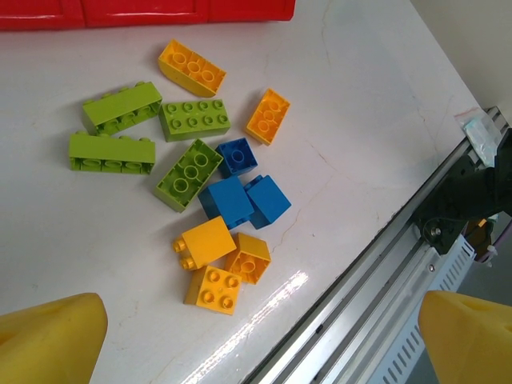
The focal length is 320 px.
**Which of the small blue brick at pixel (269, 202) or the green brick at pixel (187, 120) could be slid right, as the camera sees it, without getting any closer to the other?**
the small blue brick

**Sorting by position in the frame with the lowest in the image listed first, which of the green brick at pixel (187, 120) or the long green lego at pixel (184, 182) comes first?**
the long green lego

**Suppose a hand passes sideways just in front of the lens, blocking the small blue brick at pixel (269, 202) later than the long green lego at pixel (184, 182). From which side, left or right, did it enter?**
left

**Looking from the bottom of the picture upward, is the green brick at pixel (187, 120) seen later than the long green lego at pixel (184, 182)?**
yes

